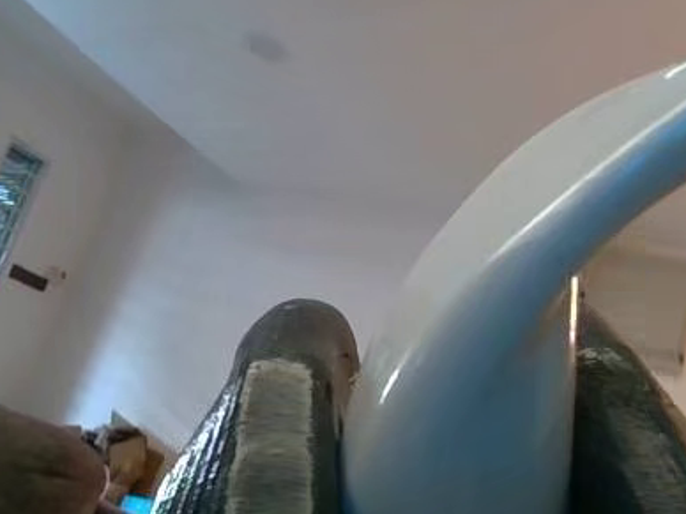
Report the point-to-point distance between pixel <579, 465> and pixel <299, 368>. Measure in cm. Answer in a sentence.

Measured point to point, pixel <579, 465> and pixel <299, 368> are 2.7cm apart.

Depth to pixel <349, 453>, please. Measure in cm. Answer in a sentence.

The camera depth at pixel <349, 453> is 6.1cm.

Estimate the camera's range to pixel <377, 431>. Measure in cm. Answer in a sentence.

From the viewpoint of this photo, pixel <377, 431> is 5.9cm away.

